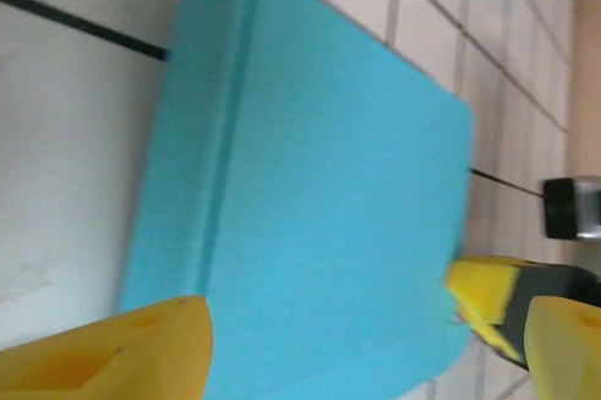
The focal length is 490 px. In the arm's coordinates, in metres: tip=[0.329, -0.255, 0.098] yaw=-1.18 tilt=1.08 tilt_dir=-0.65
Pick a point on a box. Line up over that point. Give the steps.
Box: at (302, 215)
Where the gripper would land: (152, 271)
Offset right in the image ≈ 0.048 m
Offset up in the image ≈ 0.009 m
Image right, in the arm's axes = (cos(yaw), sin(yaw)) = (cos(-1.18), sin(-1.18)) = (0.381, -0.925)
Image up, in the arm's axes = (-sin(yaw), cos(yaw)) = (0.925, 0.381)
Move = offset right * image right + offset up * image up = 0.048 * (0.381, -0.925) + 0.009 * (0.925, 0.381) = (0.027, -0.041) m
New position = tip + move = (0.329, -0.255) + (0.027, -0.041) = (0.356, -0.296) m
Distance to move = sqrt(0.027^2 + (-0.041)^2) = 0.049 m
Lined up to begin with (within 0.02 m)? 0.049 >= 0.02, so no
